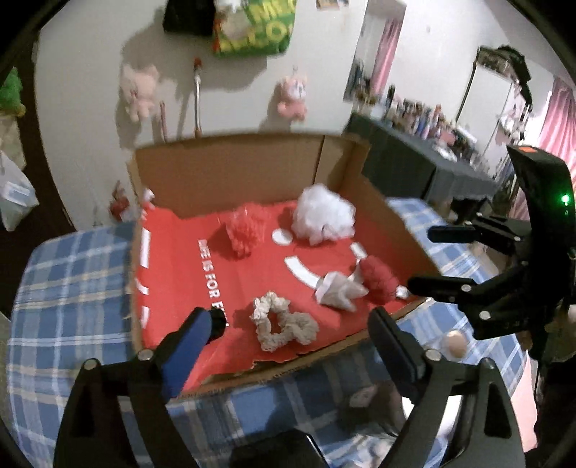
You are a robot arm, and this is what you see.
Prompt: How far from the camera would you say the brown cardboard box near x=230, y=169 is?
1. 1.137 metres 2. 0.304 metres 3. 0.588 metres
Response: 2

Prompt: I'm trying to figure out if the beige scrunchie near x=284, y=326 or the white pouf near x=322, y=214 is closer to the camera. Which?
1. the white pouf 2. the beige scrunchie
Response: 2

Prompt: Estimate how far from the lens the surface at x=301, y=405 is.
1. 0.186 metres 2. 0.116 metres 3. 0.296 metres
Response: 1

